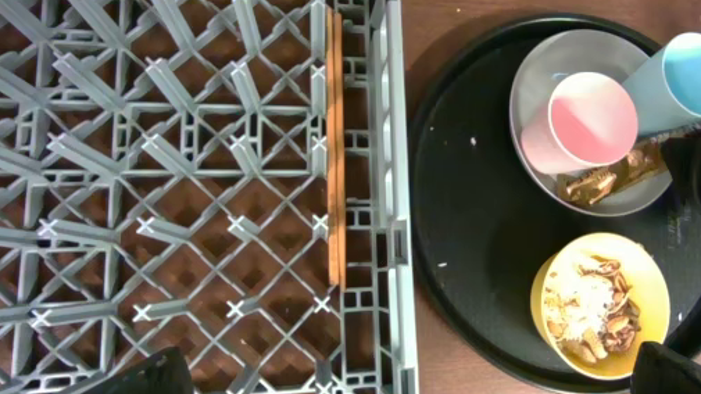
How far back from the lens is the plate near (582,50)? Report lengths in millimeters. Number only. 452
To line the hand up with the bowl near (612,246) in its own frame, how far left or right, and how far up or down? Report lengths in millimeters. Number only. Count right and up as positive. [177, -133]
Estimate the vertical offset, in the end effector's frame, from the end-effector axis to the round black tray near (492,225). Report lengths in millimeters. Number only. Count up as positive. -123
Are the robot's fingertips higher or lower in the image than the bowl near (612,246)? lower
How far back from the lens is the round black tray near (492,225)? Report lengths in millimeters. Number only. 416
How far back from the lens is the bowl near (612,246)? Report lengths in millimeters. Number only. 401
